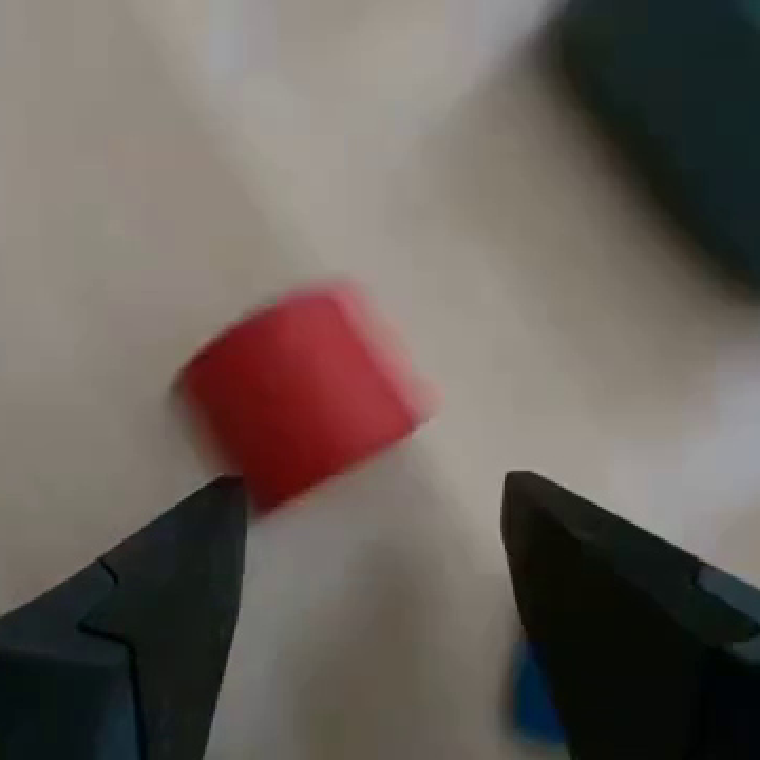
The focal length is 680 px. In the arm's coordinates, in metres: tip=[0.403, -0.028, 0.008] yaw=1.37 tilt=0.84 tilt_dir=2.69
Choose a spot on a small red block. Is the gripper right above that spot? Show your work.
Small red block: at (300, 395)
Spot straight below the gripper: (345, 525)
Gap right in the image ≈ -0.012 m
Gap up in the image ≈ 0.016 m
Image right, in the arm's axes = (cos(yaw), sin(yaw)) = (cos(1.37), sin(1.37)) = (0.199, 0.980)
Image up, in the arm's axes = (-sin(yaw), cos(yaw)) = (-0.980, 0.199)
Move = gap right × image right + gap up × image up = -0.012 × (0.199, 0.980) + 0.016 × (-0.980, 0.199) = (-0.018, -0.009) m
Target = tip + move = (0.403, -0.028) + (-0.018, -0.009) = (0.385, -0.037) m
Length of the move = √((-0.018)² + (-0.009)²) = 0.02012 m
Lined up (within 0.02 m)? 0.02012 ≥ 0.02, so no
